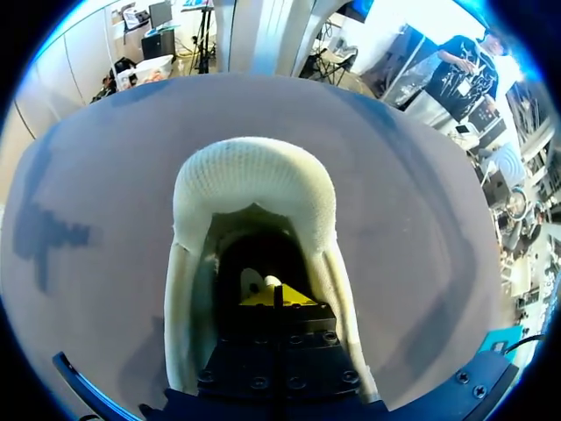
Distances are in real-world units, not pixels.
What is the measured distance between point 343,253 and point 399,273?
7.9cm

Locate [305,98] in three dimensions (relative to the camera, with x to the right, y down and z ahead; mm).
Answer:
(41, -180, 245)

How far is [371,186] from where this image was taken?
7.92 inches

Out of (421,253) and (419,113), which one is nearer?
(421,253)

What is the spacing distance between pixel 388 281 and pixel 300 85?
317mm

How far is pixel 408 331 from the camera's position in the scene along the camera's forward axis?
0.467 ft

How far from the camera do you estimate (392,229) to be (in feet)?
0.61

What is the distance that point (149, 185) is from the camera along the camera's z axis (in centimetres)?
14.9

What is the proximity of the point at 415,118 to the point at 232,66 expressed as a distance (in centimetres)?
59.7

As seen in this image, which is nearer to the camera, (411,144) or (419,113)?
(411,144)

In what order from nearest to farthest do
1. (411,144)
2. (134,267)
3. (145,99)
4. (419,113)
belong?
(134,267) < (145,99) < (411,144) < (419,113)

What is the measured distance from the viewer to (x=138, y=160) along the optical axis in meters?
0.15

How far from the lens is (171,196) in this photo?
150 mm

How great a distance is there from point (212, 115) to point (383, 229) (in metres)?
0.24

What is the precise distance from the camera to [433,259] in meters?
0.18

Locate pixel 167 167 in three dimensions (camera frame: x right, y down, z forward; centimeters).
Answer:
(-11.3, -4.8, 16.0)

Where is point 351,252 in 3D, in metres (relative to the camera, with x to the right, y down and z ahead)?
(0.068, 0.035, 0.165)

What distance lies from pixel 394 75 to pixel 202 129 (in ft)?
9.13

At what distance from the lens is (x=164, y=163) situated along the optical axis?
16.0cm

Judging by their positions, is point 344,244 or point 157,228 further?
point 344,244

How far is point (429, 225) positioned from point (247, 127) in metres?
0.28

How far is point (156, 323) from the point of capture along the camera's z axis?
0.354 ft

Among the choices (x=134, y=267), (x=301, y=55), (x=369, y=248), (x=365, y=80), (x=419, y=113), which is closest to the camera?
(x=134, y=267)
